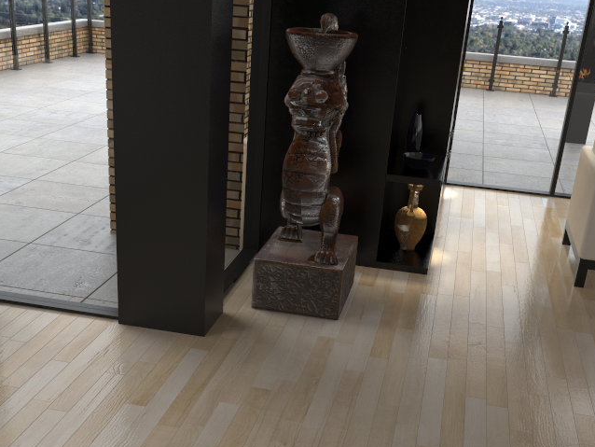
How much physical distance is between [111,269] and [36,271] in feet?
1.48

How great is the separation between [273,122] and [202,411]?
7.80ft

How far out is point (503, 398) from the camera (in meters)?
3.92

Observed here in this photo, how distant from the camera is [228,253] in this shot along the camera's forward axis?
5131 mm

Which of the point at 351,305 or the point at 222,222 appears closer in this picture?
the point at 222,222

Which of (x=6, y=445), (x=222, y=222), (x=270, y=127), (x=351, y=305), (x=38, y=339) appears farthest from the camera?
(x=270, y=127)

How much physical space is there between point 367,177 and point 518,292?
122cm

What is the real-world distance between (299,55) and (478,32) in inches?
138

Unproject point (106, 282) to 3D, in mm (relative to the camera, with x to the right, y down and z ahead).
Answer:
(-1043, 320, 4490)

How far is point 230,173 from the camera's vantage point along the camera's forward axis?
4964 mm

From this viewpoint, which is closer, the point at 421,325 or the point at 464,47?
the point at 421,325

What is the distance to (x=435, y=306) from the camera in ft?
16.4

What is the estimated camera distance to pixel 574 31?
7431mm

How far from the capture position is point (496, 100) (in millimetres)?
7705

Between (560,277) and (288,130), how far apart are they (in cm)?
209

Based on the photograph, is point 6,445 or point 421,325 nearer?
point 6,445

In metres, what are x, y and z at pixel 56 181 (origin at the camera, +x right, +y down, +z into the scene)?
(-1.27, -0.22, 4.38)

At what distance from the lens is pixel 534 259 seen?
598cm

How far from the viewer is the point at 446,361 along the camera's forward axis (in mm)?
4265

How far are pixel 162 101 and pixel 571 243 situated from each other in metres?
3.29

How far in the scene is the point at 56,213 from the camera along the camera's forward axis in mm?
4433

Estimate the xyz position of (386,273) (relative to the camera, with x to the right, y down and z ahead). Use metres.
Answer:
(0.59, 0.33, 5.48)

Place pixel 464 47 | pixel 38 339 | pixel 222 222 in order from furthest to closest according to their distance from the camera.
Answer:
1. pixel 464 47
2. pixel 222 222
3. pixel 38 339
